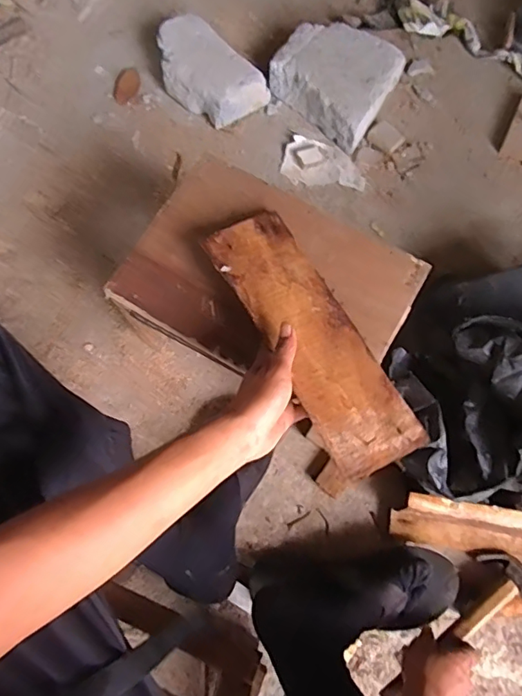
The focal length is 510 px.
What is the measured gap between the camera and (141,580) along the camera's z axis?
73.7 cm

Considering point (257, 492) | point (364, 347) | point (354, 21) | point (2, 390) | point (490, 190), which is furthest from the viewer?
point (354, 21)

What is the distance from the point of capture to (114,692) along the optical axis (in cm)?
38.6

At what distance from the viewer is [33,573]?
1.137ft

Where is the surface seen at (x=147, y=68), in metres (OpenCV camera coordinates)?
(-0.214, -0.526, 0.953)

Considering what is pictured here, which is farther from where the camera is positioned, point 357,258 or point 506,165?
point 506,165

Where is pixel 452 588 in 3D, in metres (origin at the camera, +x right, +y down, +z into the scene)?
(0.247, 0.311, 0.654)

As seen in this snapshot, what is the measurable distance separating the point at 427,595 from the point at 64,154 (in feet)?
2.994

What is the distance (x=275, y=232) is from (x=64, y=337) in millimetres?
406

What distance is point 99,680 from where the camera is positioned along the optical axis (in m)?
0.386

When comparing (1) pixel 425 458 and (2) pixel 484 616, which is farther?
(2) pixel 484 616

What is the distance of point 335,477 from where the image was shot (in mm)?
719

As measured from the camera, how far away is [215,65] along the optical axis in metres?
0.877

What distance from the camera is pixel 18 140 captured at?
91.5cm

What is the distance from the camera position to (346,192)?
876 millimetres

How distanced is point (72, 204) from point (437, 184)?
24.83 inches

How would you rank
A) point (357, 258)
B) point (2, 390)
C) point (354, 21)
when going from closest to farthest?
point (2, 390)
point (357, 258)
point (354, 21)

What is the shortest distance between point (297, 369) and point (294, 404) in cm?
3.7

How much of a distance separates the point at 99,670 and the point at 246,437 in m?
0.215

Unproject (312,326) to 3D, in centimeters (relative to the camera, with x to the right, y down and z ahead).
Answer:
(5.6, -2.3, 54.7)

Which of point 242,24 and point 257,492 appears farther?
point 242,24

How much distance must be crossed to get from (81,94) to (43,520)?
844 mm

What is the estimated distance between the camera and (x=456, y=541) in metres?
0.693
